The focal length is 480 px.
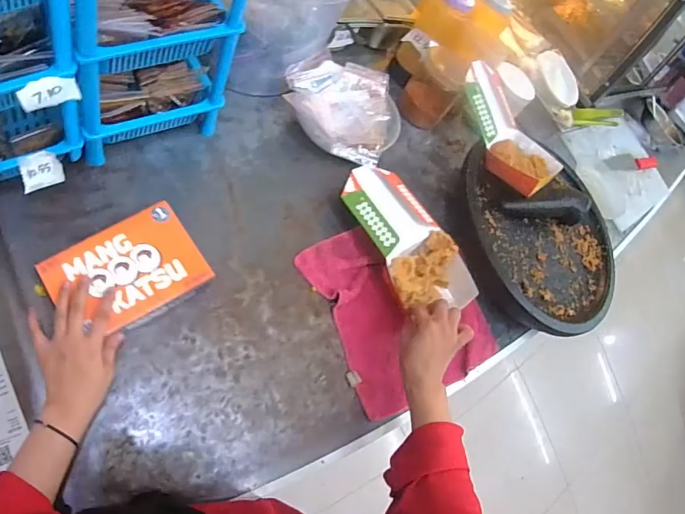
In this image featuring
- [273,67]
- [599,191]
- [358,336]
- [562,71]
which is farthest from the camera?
[599,191]

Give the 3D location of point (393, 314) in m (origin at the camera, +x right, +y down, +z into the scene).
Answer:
(0.072, 0.079, 0.655)

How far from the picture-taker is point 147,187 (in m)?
0.582

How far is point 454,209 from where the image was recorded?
79.4cm

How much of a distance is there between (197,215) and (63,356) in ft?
0.857

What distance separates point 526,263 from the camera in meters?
0.738

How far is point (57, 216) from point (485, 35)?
759mm

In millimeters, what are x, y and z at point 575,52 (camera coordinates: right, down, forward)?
(569, -446, 939)

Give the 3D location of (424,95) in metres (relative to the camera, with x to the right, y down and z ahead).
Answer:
(0.160, -0.288, 0.828)

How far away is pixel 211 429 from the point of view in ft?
1.658

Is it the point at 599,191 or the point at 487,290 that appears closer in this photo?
the point at 487,290

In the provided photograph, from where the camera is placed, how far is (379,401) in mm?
597

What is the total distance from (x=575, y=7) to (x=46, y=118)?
1113 mm

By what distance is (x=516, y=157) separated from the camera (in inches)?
30.59

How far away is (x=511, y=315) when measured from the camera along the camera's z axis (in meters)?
0.741

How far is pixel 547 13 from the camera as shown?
959 millimetres

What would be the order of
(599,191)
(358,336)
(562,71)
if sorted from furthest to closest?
(599,191), (562,71), (358,336)

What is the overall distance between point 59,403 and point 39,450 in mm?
53

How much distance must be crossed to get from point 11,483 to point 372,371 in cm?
44.0

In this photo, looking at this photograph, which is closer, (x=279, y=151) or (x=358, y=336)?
(x=358, y=336)

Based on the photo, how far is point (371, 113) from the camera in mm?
722

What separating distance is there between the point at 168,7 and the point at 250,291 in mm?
367

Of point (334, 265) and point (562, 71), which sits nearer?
point (334, 265)
